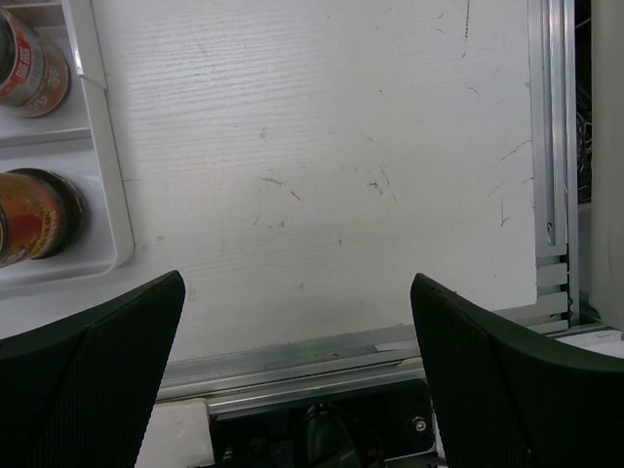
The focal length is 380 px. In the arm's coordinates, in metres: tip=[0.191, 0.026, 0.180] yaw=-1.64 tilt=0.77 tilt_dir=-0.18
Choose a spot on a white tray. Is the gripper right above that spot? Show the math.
White tray: at (70, 141)
Where the gripper would land: (283, 234)
Offset right in the picture: about -0.162 m
Offset up in the picture: about 0.073 m
Picture right, in the arm's axes = (cos(yaw), sin(yaw)) = (cos(-1.64), sin(-1.64)) = (-0.069, -0.998)
Picture up, in the arm's axes = (-sin(yaw), cos(yaw)) = (0.998, -0.069)
Move = offset right * picture right + offset up * picture up = -0.162 * (-0.069, -0.998) + 0.073 * (0.998, -0.069) = (0.084, 0.157) m
Target = tip + move = (0.191, 0.026) + (0.084, 0.157) = (0.275, 0.183) m
Distance to move = sqrt(0.084^2 + 0.157^2) = 0.178 m
Lined up (within 0.02 m)? 0.178 >= 0.02, so no
